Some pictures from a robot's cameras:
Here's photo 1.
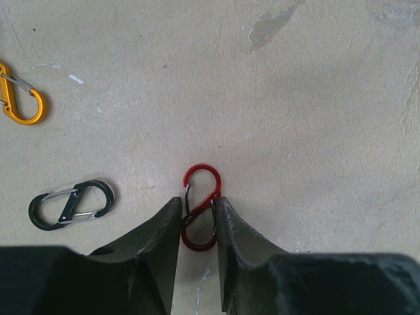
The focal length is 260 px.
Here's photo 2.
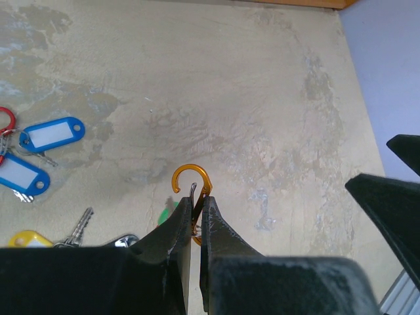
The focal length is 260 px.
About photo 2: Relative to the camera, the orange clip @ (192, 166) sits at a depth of 5.7 inches.
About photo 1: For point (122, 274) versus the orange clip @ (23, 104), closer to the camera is point (122, 274).
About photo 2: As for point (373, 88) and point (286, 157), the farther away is point (373, 88).
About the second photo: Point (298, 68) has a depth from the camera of 16.3 inches.
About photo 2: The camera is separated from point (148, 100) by 10.5 inches.
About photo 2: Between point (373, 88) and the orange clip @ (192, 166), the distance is 21.0 inches.
